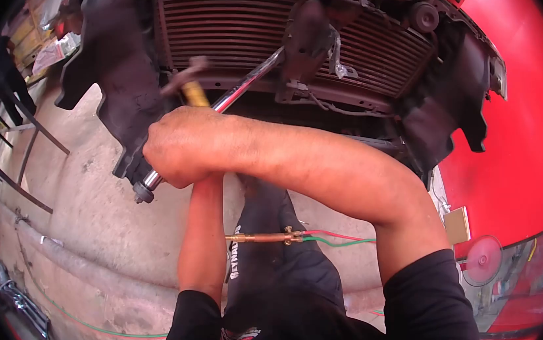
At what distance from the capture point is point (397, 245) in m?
0.166

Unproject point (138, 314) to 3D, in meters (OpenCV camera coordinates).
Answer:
(-0.684, 0.728, 0.650)

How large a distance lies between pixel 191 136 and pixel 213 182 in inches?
5.76

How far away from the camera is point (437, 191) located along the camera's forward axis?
125.3 cm

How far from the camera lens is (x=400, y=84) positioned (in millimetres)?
431

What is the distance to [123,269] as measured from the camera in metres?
0.758

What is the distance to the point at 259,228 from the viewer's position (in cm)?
64.3

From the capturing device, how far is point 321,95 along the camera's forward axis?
503mm

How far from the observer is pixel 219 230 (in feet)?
1.112

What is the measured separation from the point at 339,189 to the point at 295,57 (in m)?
0.270

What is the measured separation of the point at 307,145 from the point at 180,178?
0.139 metres

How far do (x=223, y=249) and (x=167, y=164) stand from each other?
0.703 ft

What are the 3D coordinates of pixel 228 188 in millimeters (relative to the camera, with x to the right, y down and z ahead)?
(-214, 92, 993)

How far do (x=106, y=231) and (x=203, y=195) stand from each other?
1004 millimetres

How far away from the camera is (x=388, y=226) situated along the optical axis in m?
0.189

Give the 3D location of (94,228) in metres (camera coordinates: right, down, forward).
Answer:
(-1.051, 0.340, 0.800)

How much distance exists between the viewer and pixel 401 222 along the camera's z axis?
170mm
